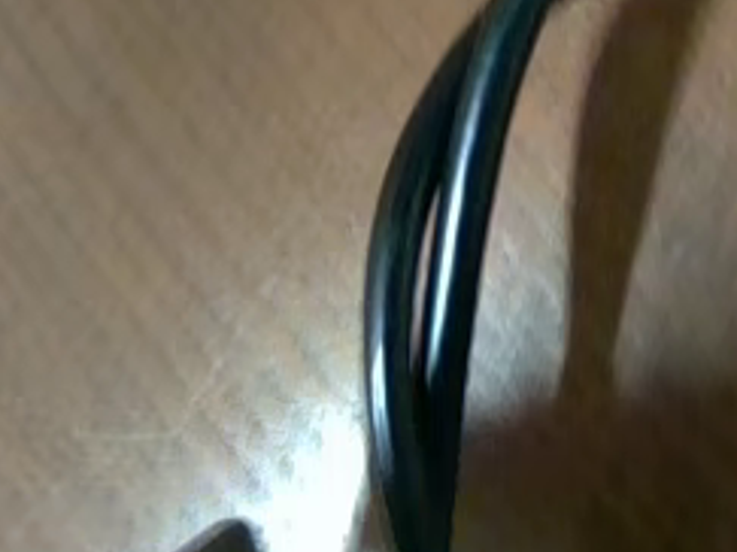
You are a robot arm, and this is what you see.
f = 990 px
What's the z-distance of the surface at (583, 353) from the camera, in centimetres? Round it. 10cm
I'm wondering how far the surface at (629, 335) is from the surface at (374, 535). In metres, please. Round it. 0.04m
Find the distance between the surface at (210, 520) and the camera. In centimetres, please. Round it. 12cm
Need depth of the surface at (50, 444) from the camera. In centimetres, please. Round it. 13cm
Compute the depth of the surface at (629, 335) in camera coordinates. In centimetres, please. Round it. 10cm
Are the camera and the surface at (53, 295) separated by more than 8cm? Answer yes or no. yes
